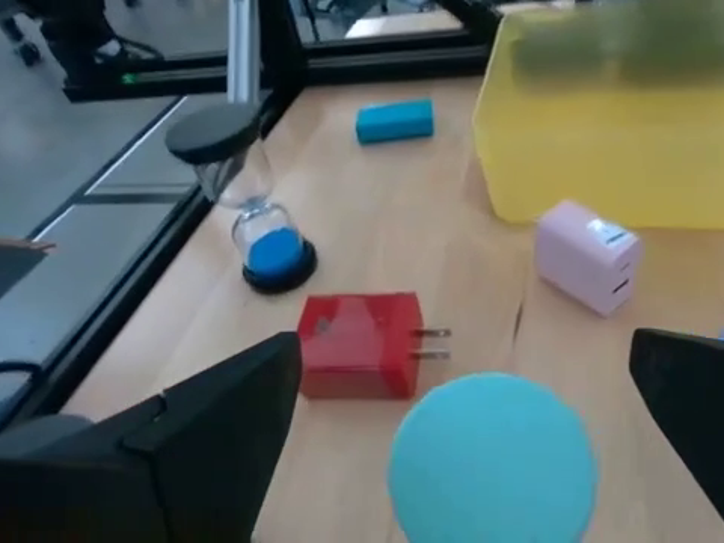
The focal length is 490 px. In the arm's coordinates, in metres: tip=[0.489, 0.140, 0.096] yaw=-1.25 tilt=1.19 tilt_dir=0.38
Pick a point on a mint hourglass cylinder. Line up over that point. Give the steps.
Mint hourglass cylinder: at (492, 456)
Where the gripper would land: (477, 380)
Gap right in the picture ≈ 0.002 m
Gap up in the picture ≈ -0.019 m
Picture right, in the arm's axes = (cos(yaw), sin(yaw)) = (cos(-1.25), sin(-1.25)) = (0.315, -0.949)
Picture up, in the arm's axes = (-sin(yaw), cos(yaw)) = (0.949, 0.315)
Move = gap right × picture right + gap up × picture up = 0.002 × (0.315, -0.949) + (-0.019) × (0.949, 0.315) = (-0.017, -0.008) m
New position = tip + move = (0.489, 0.140) + (-0.017, -0.008) = (0.472, 0.132) m
Length of the move = √((-0.017)² + (-0.008)²) = 0.019 m
Lined up already (within 0.02 m)? 0.019 < 0.02, so yes
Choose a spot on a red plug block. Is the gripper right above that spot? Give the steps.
Red plug block: at (361, 344)
Where the gripper would land: (477, 380)
Gap right in the picture ≈ -0.052 m
Gap up in the picture ≈ 0.071 m
Picture right, in the arm's axes = (cos(yaw), sin(yaw)) = (cos(-1.25), sin(-1.25)) = (0.315, -0.949)
Picture up, in the arm's axes = (-sin(yaw), cos(yaw)) = (0.949, 0.315)
Move = gap right × picture right + gap up × picture up = -0.052 × (0.315, -0.949) + 0.071 × (0.949, 0.315) = (0.051, 0.072) m
New position = tip + move = (0.489, 0.140) + (0.051, 0.072) = (0.540, 0.212) m
Length of the move = √(0.051² + 0.072²) = 0.088 m
Lined up (within 0.02 m)? 0.088 ≥ 0.02, so no
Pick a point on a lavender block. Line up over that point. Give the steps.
Lavender block: at (587, 257)
Where the gripper would land: (477, 380)
Gap right in the picture ≈ 0.054 m
Gap up in the picture ≈ 0.102 m
Picture right, in the arm's axes = (cos(yaw), sin(yaw)) = (cos(-1.25), sin(-1.25)) = (0.315, -0.949)
Picture up, in the arm's axes = (-sin(yaw), cos(yaw)) = (0.949, 0.315)
Move = gap right × picture right + gap up × picture up = 0.054 × (0.315, -0.949) + 0.102 × (0.949, 0.315) = (0.114, -0.019) m
New position = tip + move = (0.489, 0.140) + (0.114, -0.019) = (0.603, 0.121) m
Length of the move = √(0.114² + (-0.019)²) = 0.116 m
Lined up already (within 0.02 m)? 0.116 ≥ 0.02, so no
